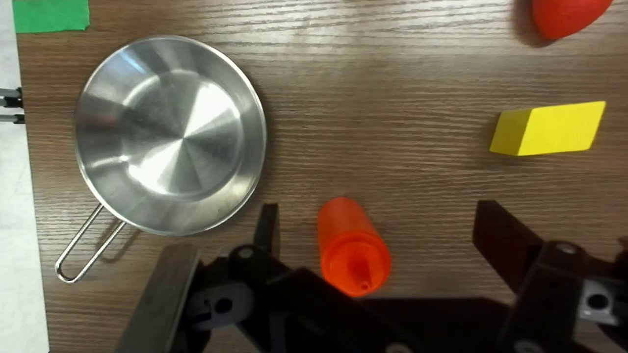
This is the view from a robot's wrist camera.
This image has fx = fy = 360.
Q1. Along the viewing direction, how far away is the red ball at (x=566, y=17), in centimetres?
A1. 22.7 centimetres

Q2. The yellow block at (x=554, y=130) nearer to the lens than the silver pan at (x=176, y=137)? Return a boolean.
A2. true

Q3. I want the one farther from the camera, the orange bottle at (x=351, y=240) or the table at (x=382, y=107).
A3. the table

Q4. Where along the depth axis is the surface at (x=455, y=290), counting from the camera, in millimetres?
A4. 280 millimetres

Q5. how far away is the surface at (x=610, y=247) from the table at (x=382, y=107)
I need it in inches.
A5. 7.8 inches

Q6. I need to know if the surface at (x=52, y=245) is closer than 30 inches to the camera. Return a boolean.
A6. true

